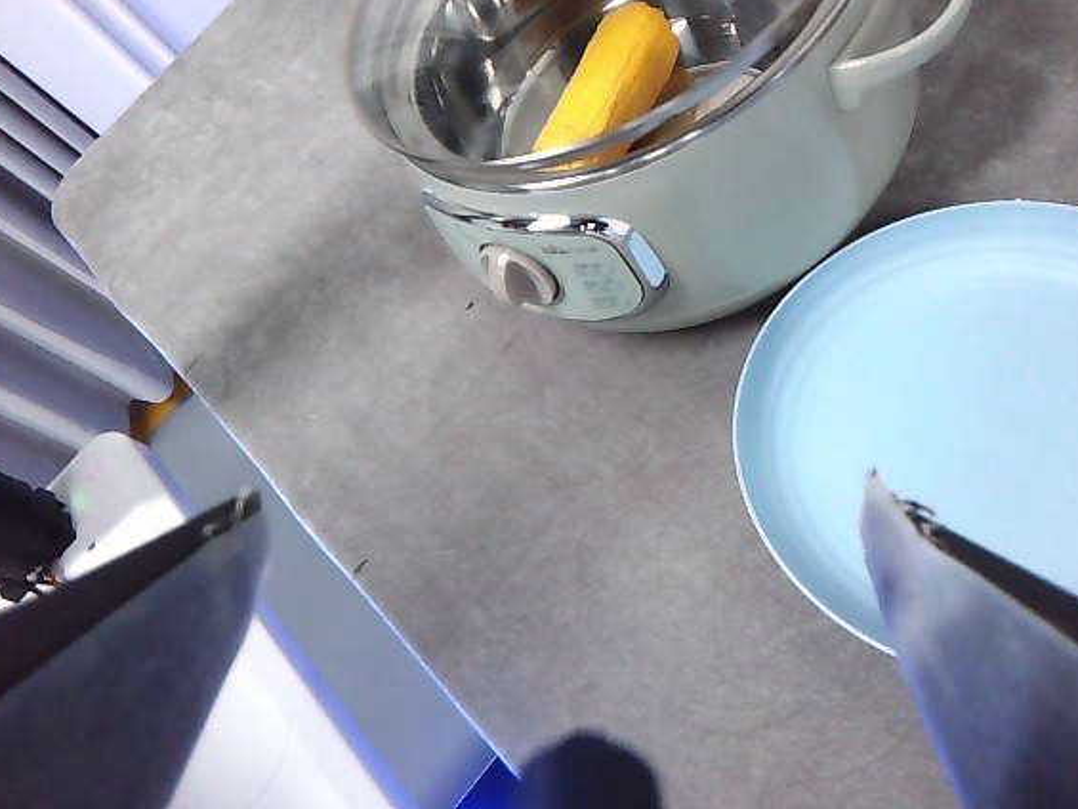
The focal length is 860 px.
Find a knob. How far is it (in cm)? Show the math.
Pixel: (516, 279)
Opposite edges: (481, 264), (555, 293)
Size in pixels = √((555 - 481)² + (293 - 264)²) = 79 px
Real size ≈ 3.6 cm
Depth = focal length · real size / size in pixels = 860 · 3.6 / 79 = 39.2 cm
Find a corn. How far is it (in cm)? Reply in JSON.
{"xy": [619, 79], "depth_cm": 41.7}
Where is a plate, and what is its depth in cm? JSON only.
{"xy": [974, 352], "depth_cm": 36.7}
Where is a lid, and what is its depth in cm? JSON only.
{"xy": [470, 44], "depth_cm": 45.5}
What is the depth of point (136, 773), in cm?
9.6
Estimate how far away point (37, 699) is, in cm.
8.0
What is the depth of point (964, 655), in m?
0.106
